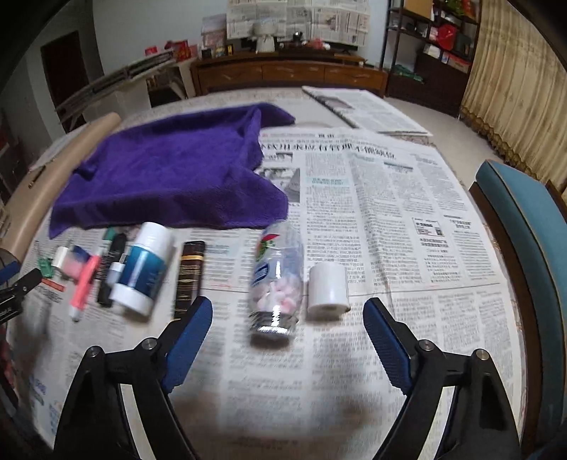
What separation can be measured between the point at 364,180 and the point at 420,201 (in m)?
0.074

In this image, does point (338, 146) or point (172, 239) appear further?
point (338, 146)

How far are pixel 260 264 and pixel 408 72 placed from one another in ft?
8.286

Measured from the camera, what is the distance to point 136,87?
0.958m

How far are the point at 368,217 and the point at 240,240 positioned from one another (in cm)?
12.5

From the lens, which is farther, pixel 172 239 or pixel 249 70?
pixel 249 70

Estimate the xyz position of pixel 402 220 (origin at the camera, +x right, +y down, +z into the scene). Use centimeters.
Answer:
(12.0, -2.3, 20.7)

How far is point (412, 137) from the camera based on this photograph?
1.070 ft

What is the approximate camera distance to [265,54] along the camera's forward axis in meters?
1.376

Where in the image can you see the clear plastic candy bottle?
(278, 280)

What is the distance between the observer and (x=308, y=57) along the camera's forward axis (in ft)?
4.679

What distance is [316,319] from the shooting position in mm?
154

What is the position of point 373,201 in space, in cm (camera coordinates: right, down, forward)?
(9.2, -4.4, 22.1)

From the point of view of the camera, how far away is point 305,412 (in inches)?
4.51

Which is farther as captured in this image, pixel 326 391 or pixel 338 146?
pixel 338 146

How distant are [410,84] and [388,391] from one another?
2519 mm

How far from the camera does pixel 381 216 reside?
20.9cm

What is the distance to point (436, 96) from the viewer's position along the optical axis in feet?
5.165
